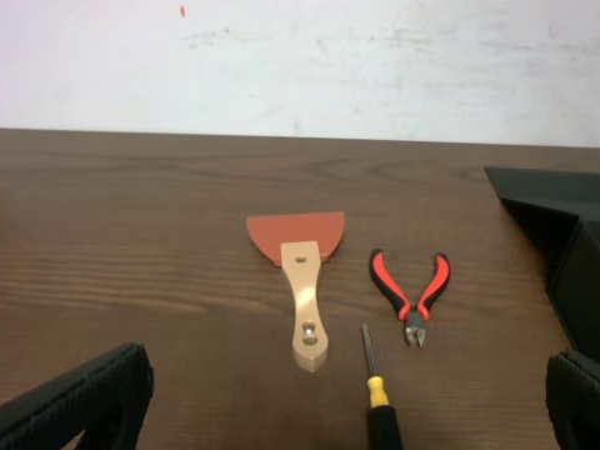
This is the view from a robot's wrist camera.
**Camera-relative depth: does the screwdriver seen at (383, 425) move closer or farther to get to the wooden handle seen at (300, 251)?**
Farther.

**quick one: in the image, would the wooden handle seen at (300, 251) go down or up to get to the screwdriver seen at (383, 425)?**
Down.

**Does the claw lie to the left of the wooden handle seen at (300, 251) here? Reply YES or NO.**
NO.

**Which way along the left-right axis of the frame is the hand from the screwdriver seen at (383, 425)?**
Left.

